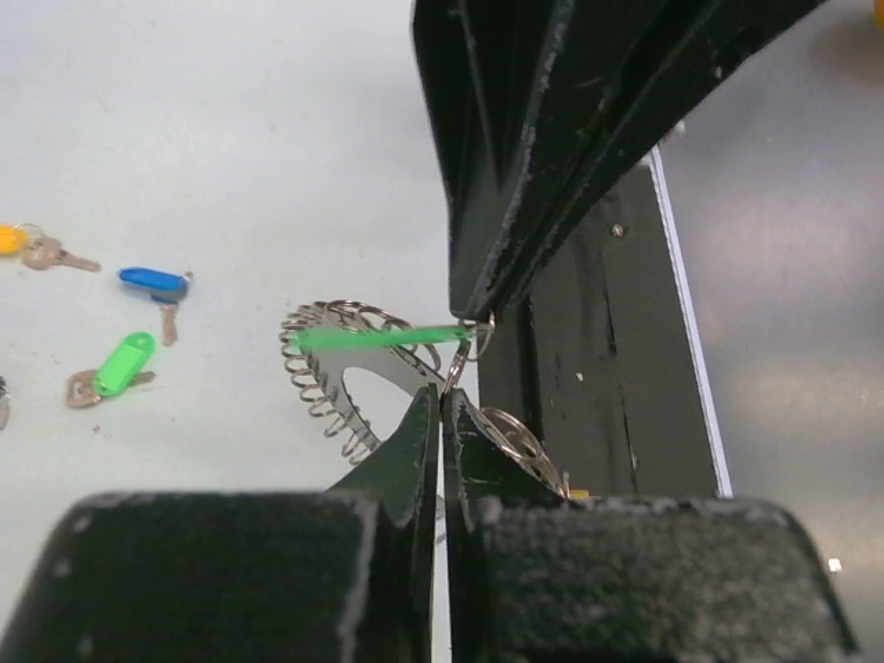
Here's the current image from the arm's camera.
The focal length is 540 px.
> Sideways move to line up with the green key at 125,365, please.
left 21.0 centimeters
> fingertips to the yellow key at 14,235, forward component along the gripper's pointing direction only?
about 21.7 centimeters
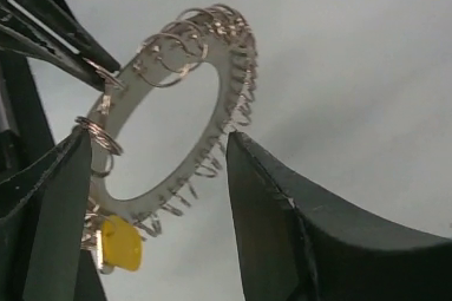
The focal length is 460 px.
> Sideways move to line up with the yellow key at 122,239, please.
left 1.8 centimeters
